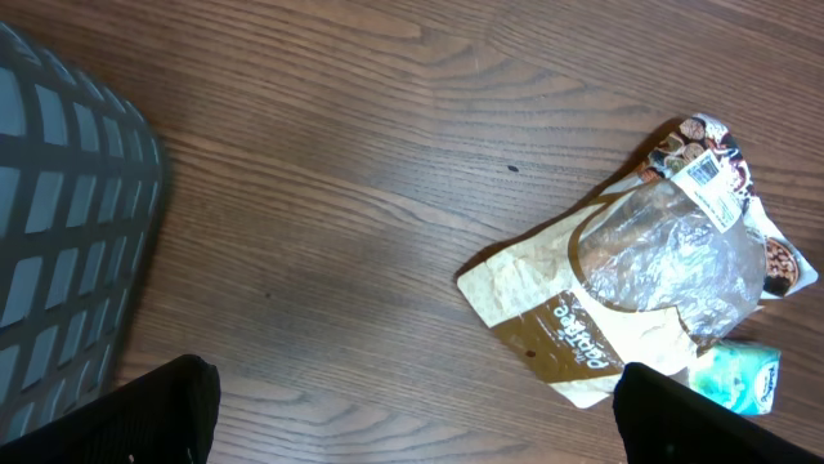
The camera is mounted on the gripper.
> Does the green packet @ 734,374 appear on the left or right relative to the tool tip?
To reach the green packet @ 734,374, the hand has to go right.
> fingers to the small barcode @ 702,172 how far
(in cm) Roughly is fine.
The gap from the gripper tips to the small barcode @ 702,172 is around 29 centimeters.
> Is the green packet @ 734,374 still farther away than 30 centimeters along the line the tool tip is pointing? Reply YES or NO.
NO
